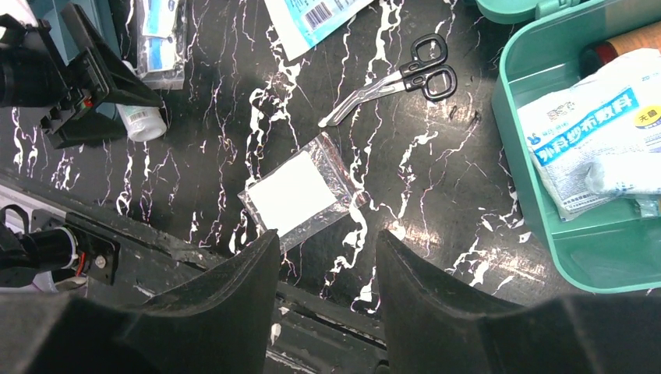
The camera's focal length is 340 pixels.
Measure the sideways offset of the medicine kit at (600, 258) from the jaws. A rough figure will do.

20 cm to the right, approximately.

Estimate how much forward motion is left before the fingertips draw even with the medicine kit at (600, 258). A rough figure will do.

Approximately 3 cm.

